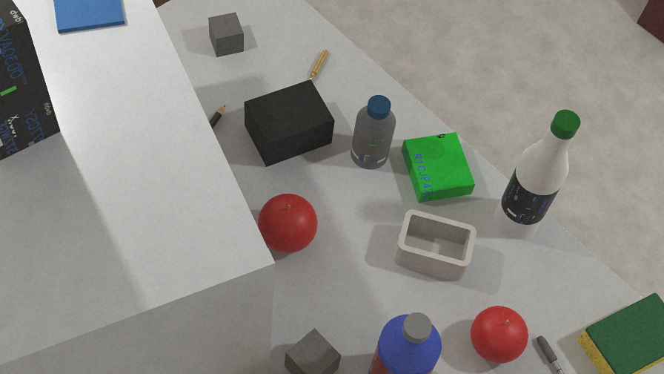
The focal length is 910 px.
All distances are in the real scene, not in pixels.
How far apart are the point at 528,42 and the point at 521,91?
166mm

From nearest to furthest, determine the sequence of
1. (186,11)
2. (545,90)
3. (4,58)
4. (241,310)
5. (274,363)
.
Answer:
(4,58) < (241,310) < (274,363) < (186,11) < (545,90)

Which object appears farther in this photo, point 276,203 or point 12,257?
point 276,203

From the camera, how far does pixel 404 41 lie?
7.654ft

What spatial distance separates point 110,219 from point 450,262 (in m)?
0.471

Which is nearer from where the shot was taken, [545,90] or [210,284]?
[210,284]

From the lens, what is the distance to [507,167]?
2156 mm

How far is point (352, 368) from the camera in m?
1.097

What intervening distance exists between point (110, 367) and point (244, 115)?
48.7 centimetres

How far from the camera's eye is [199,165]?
86.1cm

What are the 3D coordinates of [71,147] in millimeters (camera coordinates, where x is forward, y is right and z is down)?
(860, -247, -38)

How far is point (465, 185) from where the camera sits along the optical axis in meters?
1.215

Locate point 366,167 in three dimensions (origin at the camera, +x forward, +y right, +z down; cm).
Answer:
(124.3, 4.7, -2.7)

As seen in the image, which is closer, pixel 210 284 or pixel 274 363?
pixel 210 284

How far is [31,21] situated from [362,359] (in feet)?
1.779

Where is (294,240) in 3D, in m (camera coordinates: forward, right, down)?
(1.122, -0.046, 0.066)

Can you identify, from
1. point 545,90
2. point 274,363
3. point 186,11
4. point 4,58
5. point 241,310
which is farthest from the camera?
point 545,90

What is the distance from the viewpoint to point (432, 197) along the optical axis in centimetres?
121.9

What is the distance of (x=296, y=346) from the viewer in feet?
3.469

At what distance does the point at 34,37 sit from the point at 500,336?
24.30 inches

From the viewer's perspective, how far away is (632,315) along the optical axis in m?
1.121

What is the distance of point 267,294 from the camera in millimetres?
866

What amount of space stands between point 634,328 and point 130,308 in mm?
642
